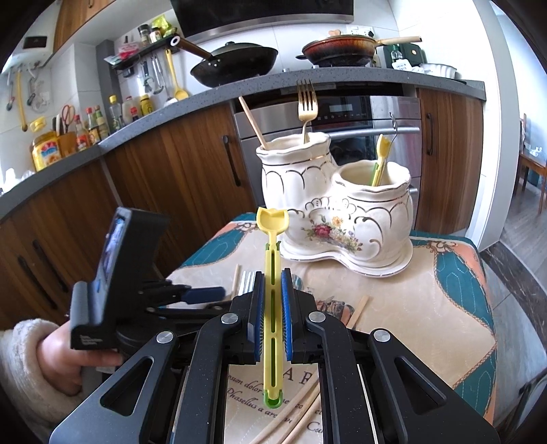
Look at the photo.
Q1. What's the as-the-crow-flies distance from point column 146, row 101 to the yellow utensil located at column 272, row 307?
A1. It's about 121.2 centimetres.

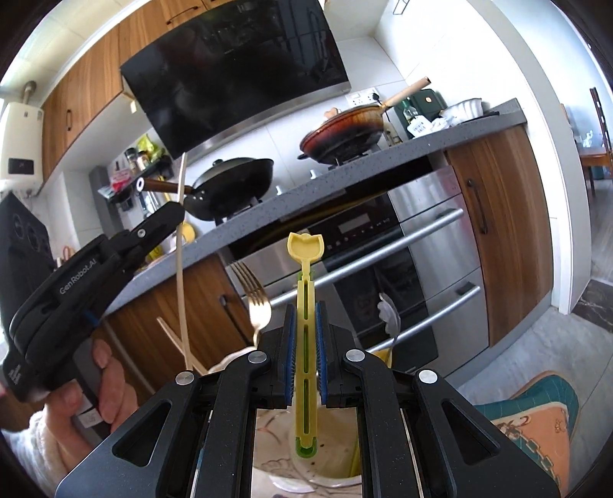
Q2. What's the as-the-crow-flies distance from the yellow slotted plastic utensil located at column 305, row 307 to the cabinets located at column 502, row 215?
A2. It's about 68.3 centimetres.

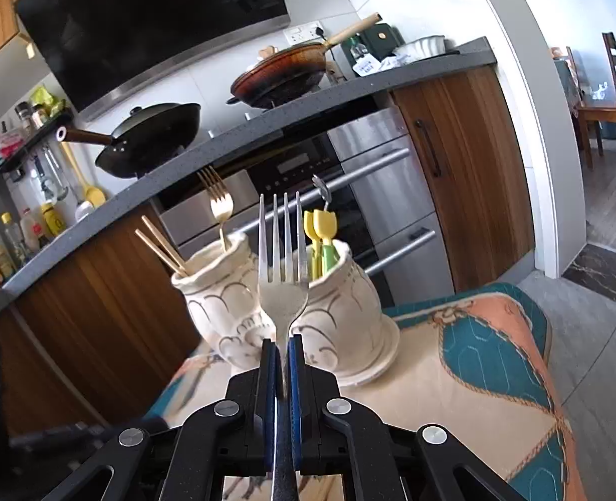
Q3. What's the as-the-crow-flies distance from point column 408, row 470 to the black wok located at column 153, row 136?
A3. It's about 84.6 centimetres.

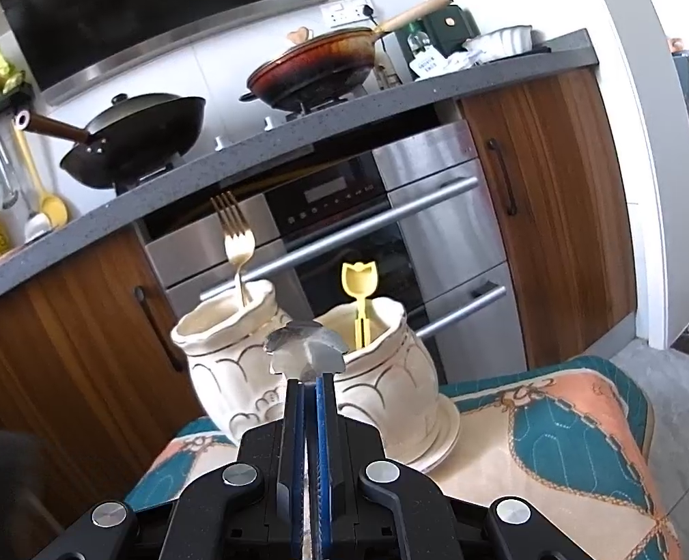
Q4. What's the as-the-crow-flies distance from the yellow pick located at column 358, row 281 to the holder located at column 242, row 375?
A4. It's about 10.2 centimetres.

